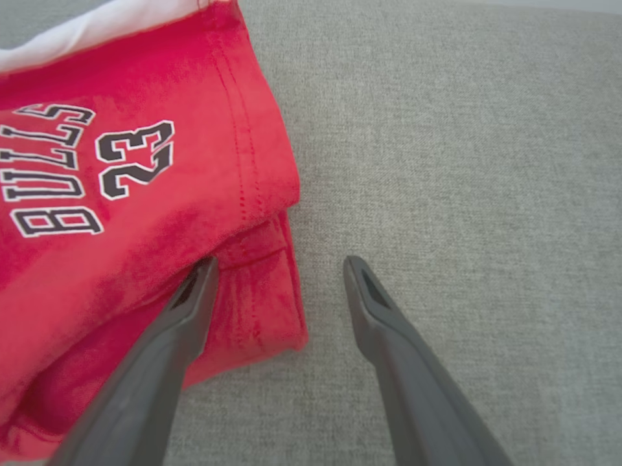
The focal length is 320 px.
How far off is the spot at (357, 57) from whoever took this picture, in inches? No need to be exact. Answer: 6
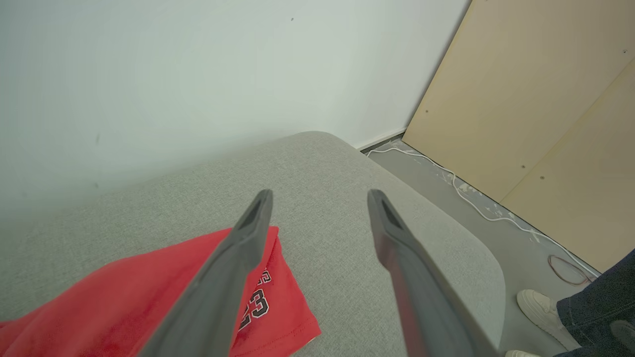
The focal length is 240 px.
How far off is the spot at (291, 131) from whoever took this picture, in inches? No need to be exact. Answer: 28
